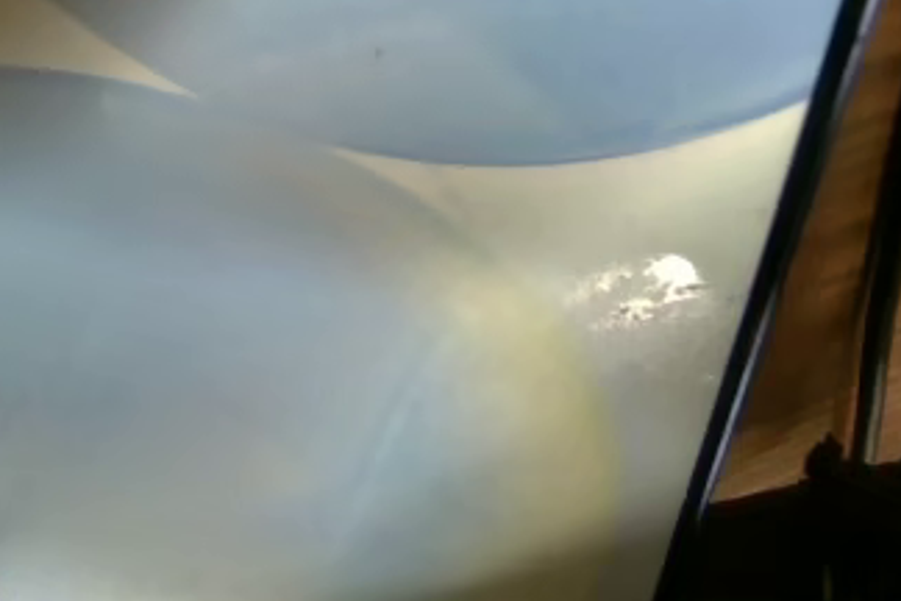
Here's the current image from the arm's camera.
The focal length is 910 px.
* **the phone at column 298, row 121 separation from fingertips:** 4.4 centimeters
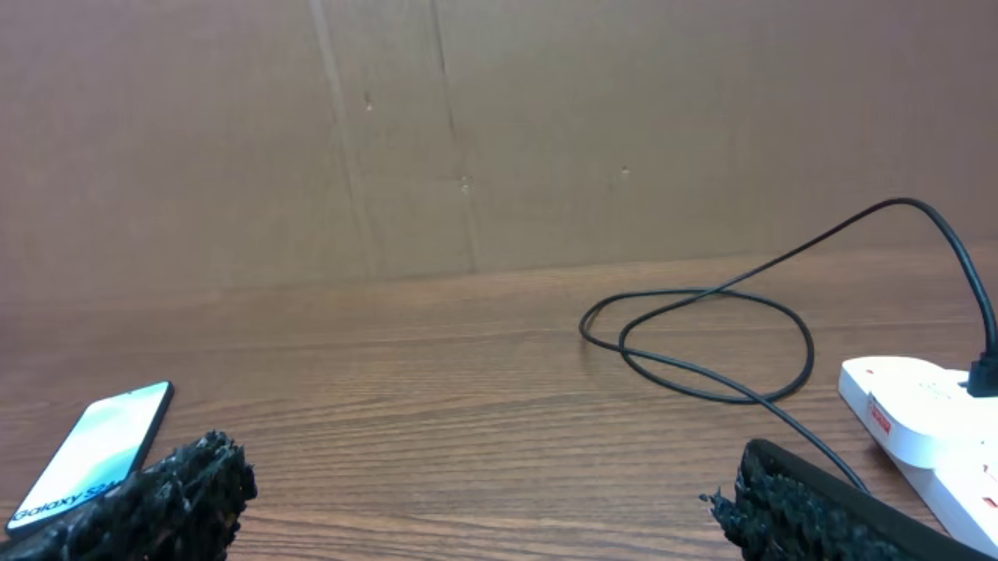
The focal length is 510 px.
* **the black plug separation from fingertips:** 31.3 centimeters
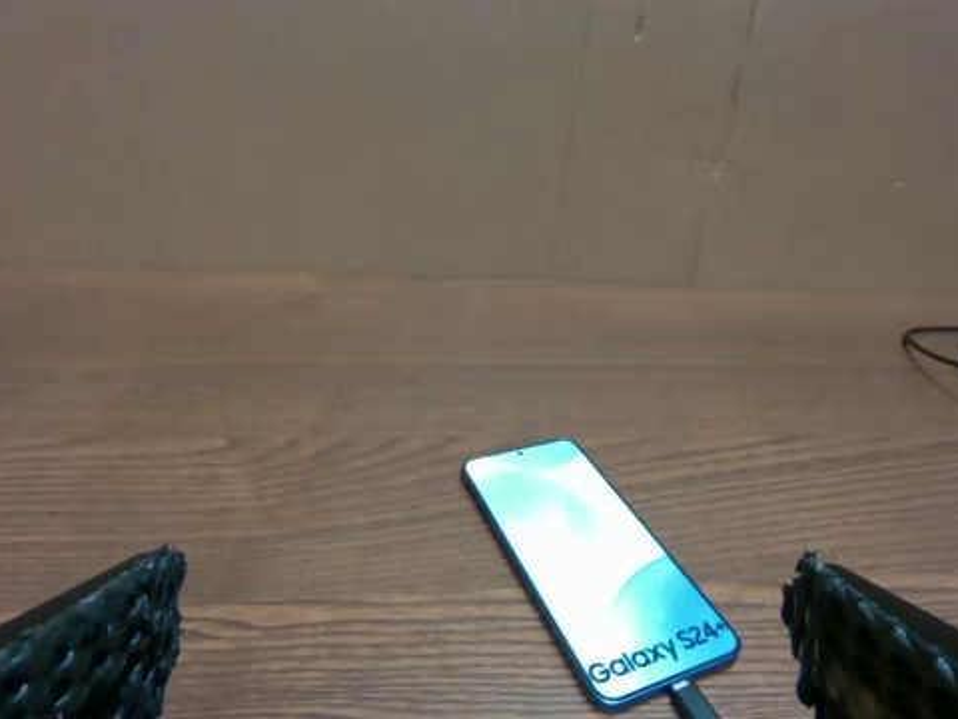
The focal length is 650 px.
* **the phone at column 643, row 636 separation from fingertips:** 21.3 centimeters
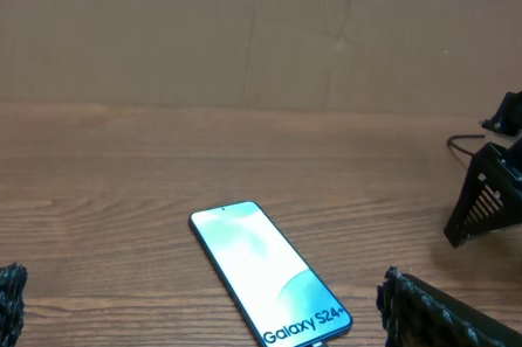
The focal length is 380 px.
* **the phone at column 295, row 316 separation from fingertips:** 21.3 centimeters
